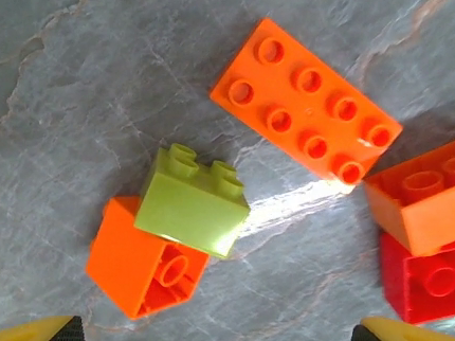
Sliding a ruler held flat across the picture from its bottom edge upward, which of the lime brick near (x=193, y=201) or the orange cube near (x=138, y=270) does the ruler reach first?

the orange cube

Is the orange cube near (x=138, y=270) closer to the image's right edge than to its left edge?

no

Sliding the camera sideways to centre the orange cube near (x=138, y=270), which way should it move, left or right?

left

